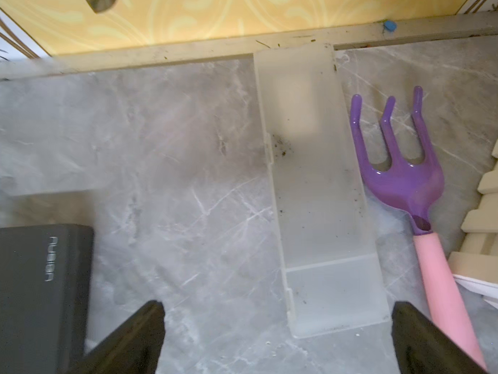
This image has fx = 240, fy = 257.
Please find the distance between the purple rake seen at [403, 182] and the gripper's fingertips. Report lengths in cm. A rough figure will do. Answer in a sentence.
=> The purple rake seen at [403, 182] is located 16 cm from the end effector's fingertips.
